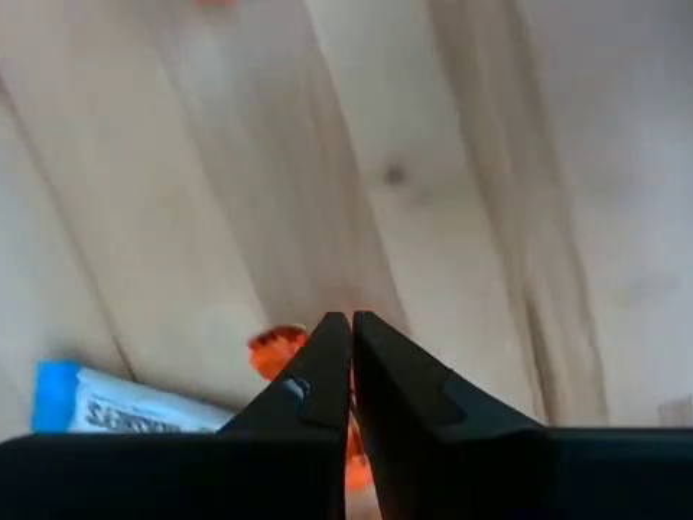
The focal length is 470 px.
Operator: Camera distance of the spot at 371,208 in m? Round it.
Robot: roughly 0.14 meters
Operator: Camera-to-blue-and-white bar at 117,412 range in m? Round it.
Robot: roughly 0.15 meters
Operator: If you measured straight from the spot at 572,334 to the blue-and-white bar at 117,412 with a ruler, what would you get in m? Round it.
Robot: roughly 0.15 meters
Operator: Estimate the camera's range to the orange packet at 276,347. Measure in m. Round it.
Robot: roughly 0.15 meters
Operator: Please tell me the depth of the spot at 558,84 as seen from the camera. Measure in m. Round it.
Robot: roughly 0.14 meters
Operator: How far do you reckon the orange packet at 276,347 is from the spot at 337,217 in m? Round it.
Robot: roughly 0.05 meters
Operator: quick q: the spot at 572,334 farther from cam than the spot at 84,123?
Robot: yes
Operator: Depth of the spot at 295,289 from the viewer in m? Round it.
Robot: roughly 0.15 meters
